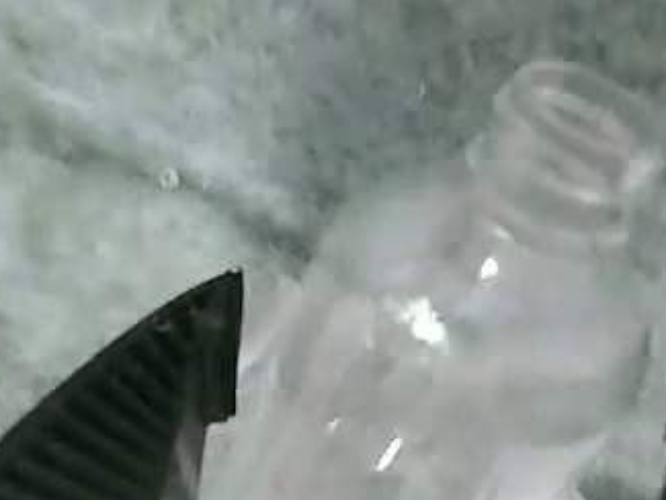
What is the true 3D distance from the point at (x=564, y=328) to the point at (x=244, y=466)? About 2.2 inches.
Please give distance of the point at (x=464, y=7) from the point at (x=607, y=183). About 1.4 inches.
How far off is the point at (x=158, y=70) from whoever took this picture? About 4.8 inches.
